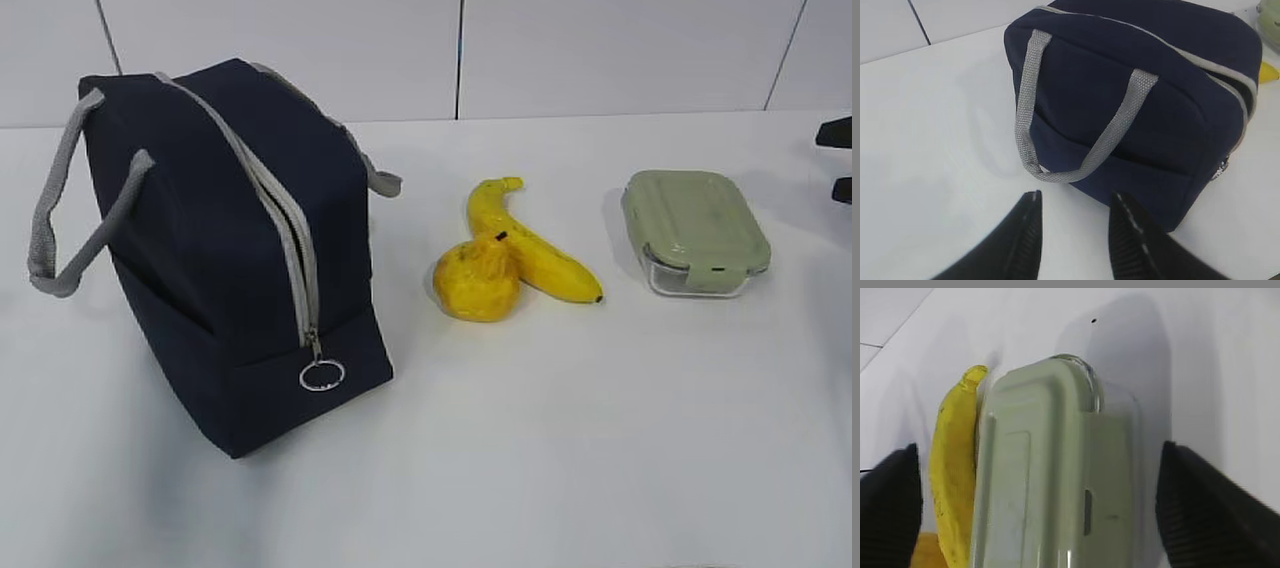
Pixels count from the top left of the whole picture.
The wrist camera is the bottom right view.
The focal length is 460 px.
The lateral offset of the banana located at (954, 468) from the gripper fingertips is 2.6 inches left.
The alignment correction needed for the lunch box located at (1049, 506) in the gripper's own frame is 0.2 inches right and 2.4 inches down.
